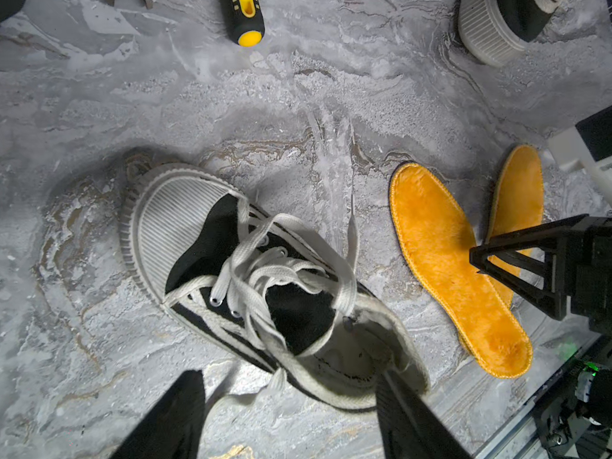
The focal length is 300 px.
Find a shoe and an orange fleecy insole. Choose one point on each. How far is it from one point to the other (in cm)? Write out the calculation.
Shoe: at (244, 274), depth ~ 17.2 cm
Orange fleecy insole: at (431, 222), depth ~ 30.0 cm
Gap across the image ~ 16.9 cm
Depth gap = 30.0 - 17.2 = 12.8 cm
Distance = sqrt(gap across the image**2 + depth gap**2) = sqrt(16.9**2 + 12.8**2) = 21.2 cm
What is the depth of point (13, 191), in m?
0.188
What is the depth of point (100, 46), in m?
0.205
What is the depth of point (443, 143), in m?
0.315
